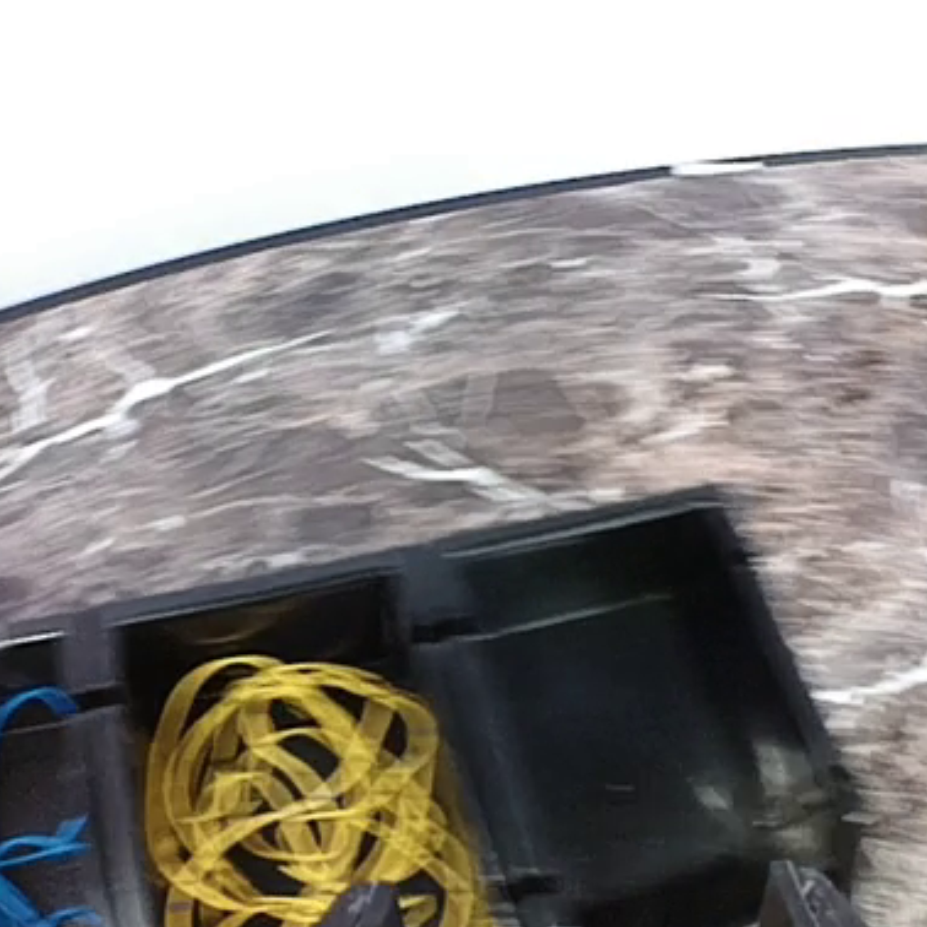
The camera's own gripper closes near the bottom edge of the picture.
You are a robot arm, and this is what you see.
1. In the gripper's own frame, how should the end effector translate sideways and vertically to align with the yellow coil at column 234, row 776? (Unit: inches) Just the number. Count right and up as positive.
[-4.9, -5.0]
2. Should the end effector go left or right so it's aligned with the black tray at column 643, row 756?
right
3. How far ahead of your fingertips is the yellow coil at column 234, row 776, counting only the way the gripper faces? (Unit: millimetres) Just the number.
146
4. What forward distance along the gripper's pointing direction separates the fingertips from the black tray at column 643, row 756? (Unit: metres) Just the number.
0.196
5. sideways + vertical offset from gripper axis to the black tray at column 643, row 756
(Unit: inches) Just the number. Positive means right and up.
[1.1, -6.2]
